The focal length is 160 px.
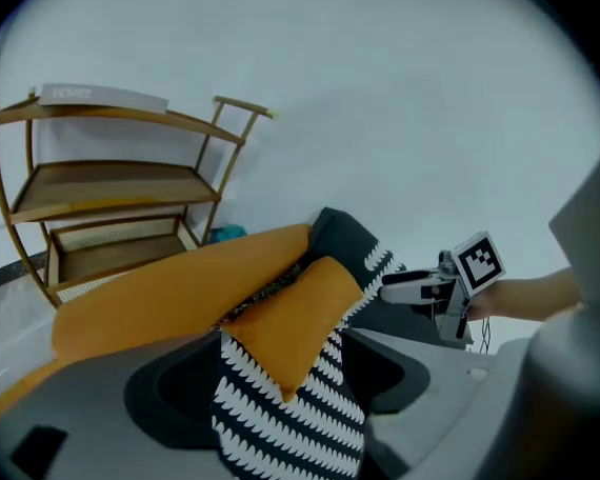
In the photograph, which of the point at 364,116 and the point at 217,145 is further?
the point at 217,145

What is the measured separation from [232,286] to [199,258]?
6.6 centimetres

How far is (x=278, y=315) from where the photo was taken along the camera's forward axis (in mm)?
278

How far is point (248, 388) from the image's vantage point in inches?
8.57

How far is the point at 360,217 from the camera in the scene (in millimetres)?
544

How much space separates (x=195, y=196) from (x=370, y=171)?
0.599 meters

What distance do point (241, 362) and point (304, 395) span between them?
156 mm

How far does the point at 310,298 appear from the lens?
1.080 ft

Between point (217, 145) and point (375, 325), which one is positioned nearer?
point (375, 325)

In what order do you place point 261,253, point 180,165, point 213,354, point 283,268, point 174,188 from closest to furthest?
point 213,354 → point 261,253 → point 283,268 → point 174,188 → point 180,165

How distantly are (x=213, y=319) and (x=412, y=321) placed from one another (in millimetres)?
611

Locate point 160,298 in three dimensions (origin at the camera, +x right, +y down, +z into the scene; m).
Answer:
(-0.160, 0.066, 0.137)

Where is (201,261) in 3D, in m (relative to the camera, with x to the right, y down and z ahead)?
(-0.144, 0.031, 0.207)

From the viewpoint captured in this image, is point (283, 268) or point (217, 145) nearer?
point (283, 268)

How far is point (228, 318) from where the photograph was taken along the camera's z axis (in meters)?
0.271

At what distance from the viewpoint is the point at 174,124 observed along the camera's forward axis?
26.4 cm

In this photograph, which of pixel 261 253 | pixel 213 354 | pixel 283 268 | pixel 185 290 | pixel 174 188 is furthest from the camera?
pixel 174 188

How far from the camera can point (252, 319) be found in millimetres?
263

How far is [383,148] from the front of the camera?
466 mm

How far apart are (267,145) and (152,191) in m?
0.467

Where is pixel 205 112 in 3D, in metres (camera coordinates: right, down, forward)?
(-0.384, -0.552, 0.509)

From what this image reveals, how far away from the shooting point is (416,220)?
1.555 ft

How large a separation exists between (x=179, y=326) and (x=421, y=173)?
693 millimetres
